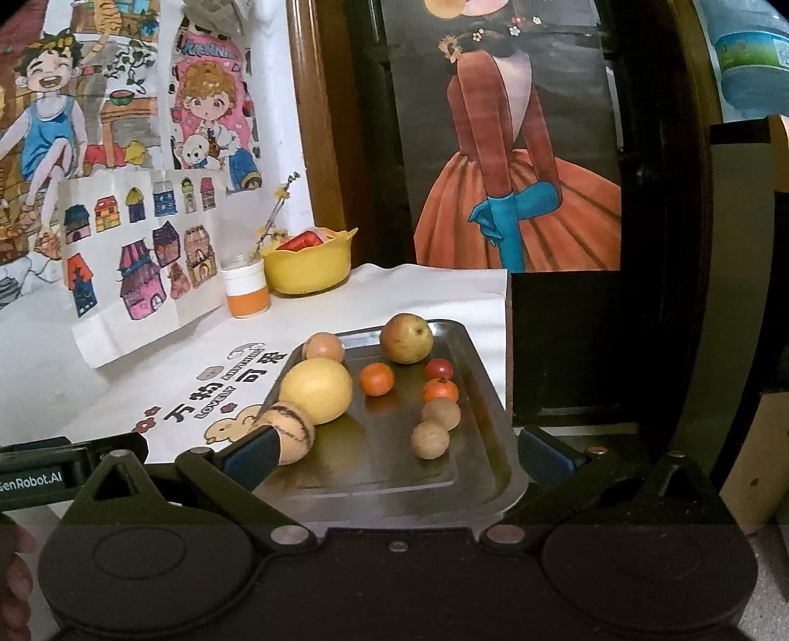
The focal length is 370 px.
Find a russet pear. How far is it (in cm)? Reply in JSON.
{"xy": [407, 338], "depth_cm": 36.4}
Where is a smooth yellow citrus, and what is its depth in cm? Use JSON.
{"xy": [318, 390], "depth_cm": 29.1}
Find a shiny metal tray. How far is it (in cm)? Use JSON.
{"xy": [474, 464], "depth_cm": 23.8}
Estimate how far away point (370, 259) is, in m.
0.973
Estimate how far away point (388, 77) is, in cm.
83.3
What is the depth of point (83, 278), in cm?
35.6
